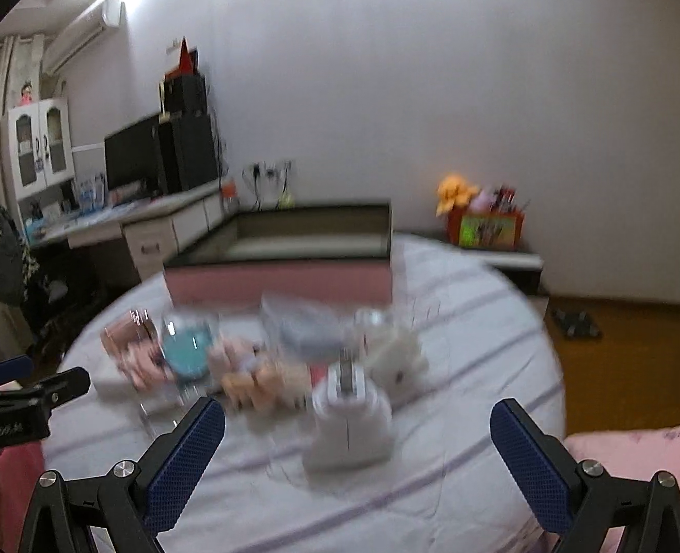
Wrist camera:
### What's the depth to pixel (570, 286)?
1. 117.4 inches
2. 27.2 inches
3. 56.5 inches
3. 56.5 inches

### I want to know how far pixel (479, 396) is from the camera.
1. 5.2 inches
2. 2.4 inches
3. 7.8 inches
4. 3.5 inches
3. 7.8 inches

### How far off is pixel (299, 358) from whoever took this picture?
1. 8.5 inches
2. 14.5 inches
1. 8.5 inches

### Give the depth of pixel (124, 525) relative to the camera.
1. 1.5 inches
2. 2.8 inches
1. 1.5 inches

### depth of pixel (411, 117)
1. 50.1 inches
2. 34.5 inches
1. 50.1 inches

### whether pixel (579, 430) is farther from the viewer than pixel (399, 452)
1. Yes
2. No
1. Yes

